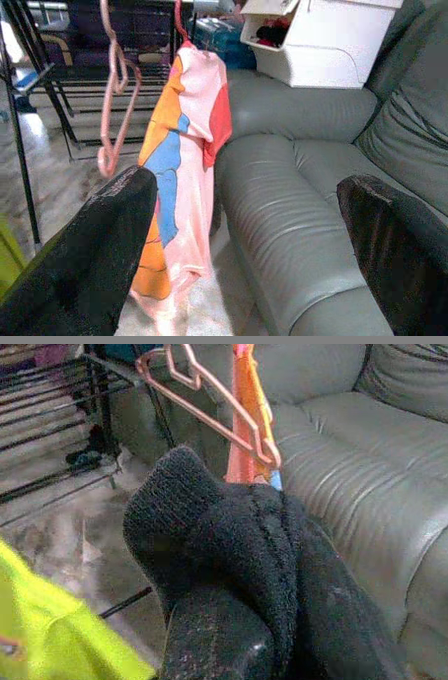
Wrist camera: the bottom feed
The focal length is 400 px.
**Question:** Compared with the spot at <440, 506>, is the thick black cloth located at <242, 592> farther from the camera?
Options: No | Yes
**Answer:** No

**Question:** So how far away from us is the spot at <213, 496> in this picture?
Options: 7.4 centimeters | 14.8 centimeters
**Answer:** 7.4 centimeters

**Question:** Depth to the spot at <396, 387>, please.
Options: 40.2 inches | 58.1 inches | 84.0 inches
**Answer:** 40.2 inches

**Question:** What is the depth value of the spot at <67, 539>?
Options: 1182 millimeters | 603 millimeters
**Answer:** 1182 millimeters

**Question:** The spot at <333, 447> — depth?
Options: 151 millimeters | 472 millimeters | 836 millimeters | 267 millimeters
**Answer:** 836 millimeters

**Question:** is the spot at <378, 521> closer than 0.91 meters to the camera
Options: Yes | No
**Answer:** Yes

